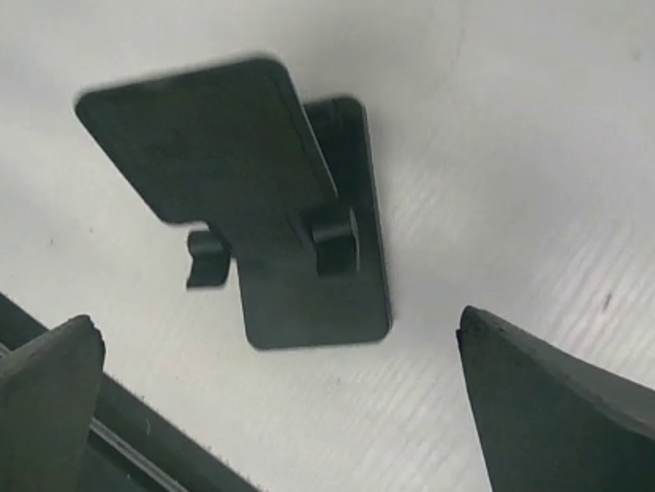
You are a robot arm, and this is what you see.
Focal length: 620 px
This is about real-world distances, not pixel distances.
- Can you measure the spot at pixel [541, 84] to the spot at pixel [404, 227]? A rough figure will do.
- about 8 centimetres
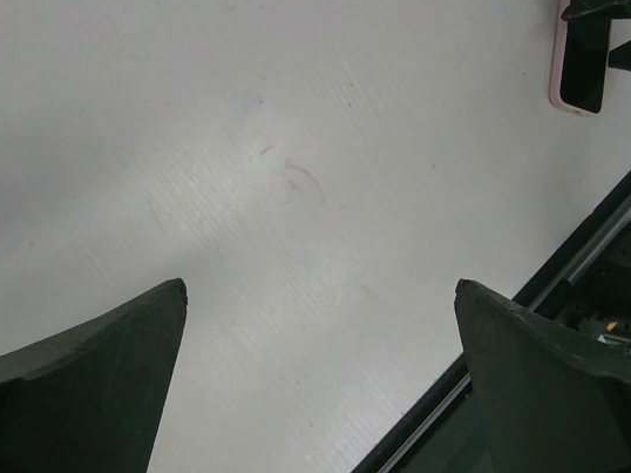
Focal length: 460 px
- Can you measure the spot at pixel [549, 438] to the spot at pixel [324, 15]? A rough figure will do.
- about 36 centimetres
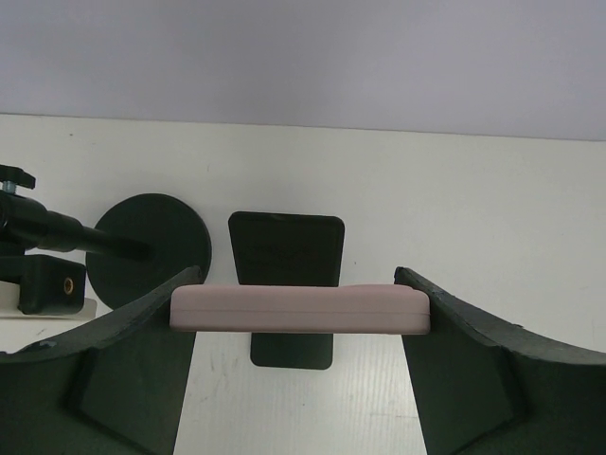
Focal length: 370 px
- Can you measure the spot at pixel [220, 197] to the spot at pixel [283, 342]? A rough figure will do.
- about 15 centimetres
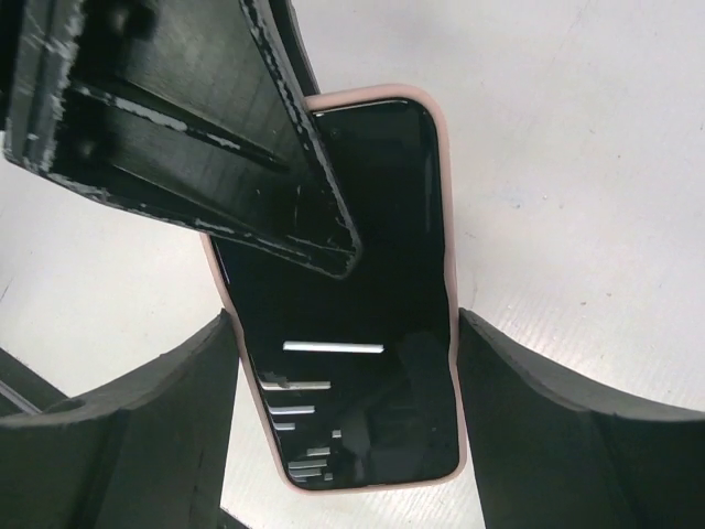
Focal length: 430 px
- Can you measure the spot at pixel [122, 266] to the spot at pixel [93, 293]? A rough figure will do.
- about 4 centimetres
